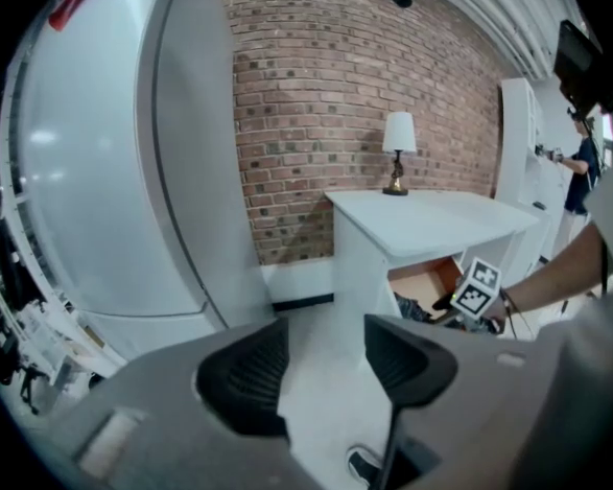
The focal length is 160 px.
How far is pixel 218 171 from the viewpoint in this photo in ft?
1.258

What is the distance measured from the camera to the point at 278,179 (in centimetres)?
69.2

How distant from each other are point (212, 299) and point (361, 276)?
39.8 cm

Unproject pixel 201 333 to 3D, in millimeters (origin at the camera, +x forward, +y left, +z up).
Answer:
(261, 208, -174)

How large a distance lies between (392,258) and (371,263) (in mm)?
73

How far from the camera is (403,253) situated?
24.8 centimetres

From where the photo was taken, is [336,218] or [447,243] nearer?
[447,243]

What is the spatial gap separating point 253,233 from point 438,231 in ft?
2.519

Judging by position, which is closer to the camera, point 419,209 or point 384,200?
point 419,209

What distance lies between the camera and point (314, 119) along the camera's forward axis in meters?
0.584

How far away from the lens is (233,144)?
0.516 meters

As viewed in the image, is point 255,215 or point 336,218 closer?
point 336,218

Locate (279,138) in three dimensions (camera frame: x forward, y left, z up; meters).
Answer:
(0.608, 0.126, 0.464)

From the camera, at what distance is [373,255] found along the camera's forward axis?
37.3 cm

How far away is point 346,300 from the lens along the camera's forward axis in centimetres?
67.3

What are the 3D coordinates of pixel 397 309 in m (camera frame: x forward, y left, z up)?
(0.321, -0.209, -0.154)

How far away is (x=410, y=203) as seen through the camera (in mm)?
528

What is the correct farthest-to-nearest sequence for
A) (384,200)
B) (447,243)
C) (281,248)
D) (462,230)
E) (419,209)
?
(281,248)
(384,200)
(419,209)
(462,230)
(447,243)

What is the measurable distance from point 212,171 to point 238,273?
0.299 meters

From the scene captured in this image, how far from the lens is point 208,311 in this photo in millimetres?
262

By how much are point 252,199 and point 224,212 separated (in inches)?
12.91

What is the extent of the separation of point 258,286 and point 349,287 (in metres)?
0.403

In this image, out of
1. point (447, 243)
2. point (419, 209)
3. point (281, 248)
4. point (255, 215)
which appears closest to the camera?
point (447, 243)
